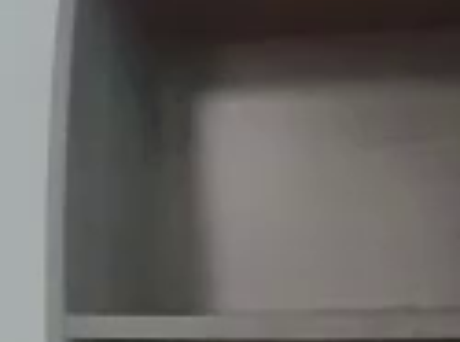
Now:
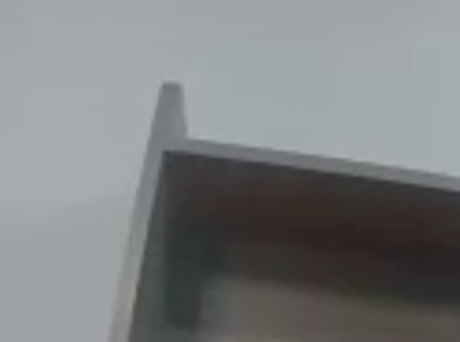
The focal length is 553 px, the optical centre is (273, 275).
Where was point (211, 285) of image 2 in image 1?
[196, 100]
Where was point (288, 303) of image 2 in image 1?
[290, 104]
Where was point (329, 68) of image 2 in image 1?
out of view
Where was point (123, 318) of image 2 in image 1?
[54, 146]
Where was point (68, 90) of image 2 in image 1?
out of view
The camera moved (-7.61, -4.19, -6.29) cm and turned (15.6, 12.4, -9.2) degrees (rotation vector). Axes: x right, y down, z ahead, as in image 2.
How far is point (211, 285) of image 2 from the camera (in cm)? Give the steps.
In image 1: (196, 100)
Lens distortion: too large to triangulate
Depth ≈ 46.4 cm
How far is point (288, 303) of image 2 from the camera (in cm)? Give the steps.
In image 1: (290, 104)
Lens distortion: too large to triangulate
Depth ≈ 46.4 cm
